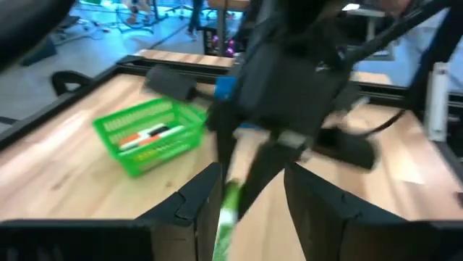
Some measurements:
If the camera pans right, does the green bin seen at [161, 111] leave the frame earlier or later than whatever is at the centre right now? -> earlier
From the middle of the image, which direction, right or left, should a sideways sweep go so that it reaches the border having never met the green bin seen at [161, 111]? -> right
